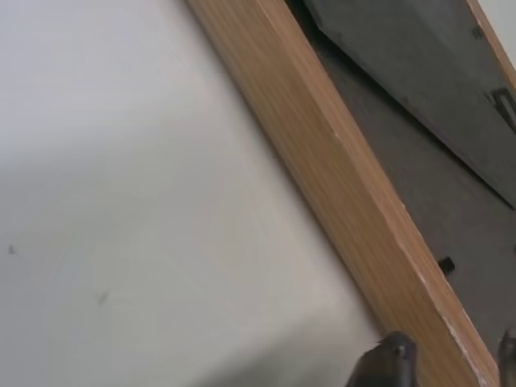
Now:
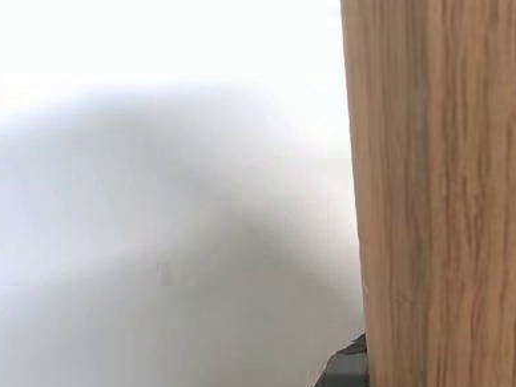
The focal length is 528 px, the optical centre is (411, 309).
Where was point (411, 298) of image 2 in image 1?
moved
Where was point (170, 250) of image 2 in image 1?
out of view
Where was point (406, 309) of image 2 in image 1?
moved
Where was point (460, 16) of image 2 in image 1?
out of view
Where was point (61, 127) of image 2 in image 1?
out of view
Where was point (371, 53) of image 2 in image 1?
moved
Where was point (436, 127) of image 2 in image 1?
moved
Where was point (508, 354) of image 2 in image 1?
moved
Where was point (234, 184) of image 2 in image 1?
out of view
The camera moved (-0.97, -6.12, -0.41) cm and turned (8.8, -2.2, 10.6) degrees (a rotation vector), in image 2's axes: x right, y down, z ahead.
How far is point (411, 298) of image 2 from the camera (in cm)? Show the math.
In image 1: it moved, so can't triangulate
Depth by eye: about 5.7 cm
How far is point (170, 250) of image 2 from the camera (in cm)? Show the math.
In image 1: out of view, so can't triangulate
Depth by eye: about 17.4 cm
